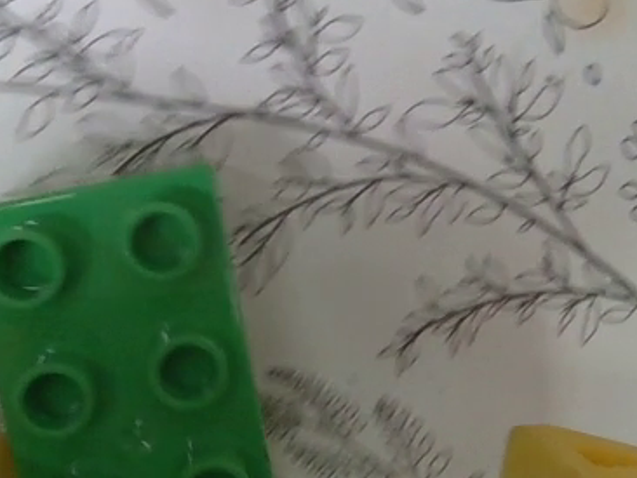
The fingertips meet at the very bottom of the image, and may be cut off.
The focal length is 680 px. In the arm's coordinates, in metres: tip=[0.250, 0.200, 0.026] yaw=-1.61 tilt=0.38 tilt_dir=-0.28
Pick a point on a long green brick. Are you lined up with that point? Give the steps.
Long green brick: at (138, 404)
Spot straight below the gripper: (264, 461)
Offset right in the image ≈ -0.016 m
Offset up in the image ≈ 0.011 m
Image right, in the arm's axes = (cos(yaw), sin(yaw)) = (cos(-1.61), sin(-1.61)) = (-0.039, -0.999)
Image up, in the arm's axes = (-sin(yaw), cos(yaw)) = (0.999, -0.039)
Move = offset right · image right + offset up · image up = -0.016 · (-0.039, -0.999) + 0.011 · (0.999, -0.039) = (0.012, 0.016) m
New position = tip + move = (0.250, 0.200) + (0.012, 0.016) = (0.262, 0.216) m
Distance to move = √(0.012² + 0.016²) = 0.02000 m
Lined up (within 0.02 m)? 0.02000 ≥ 0.02, so no
